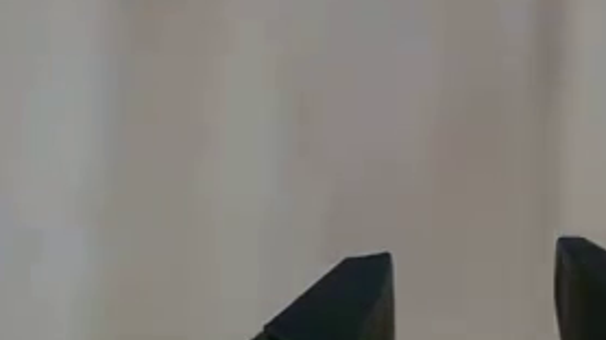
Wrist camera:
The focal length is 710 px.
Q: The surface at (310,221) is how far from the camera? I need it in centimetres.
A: 29.9
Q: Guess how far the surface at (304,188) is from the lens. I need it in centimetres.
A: 29.9
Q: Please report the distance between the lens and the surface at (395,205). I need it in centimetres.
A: 29.6
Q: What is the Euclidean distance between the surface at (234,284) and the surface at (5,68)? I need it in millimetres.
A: 131
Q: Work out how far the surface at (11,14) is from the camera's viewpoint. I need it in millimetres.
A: 311
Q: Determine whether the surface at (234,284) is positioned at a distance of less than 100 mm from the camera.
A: Nope.
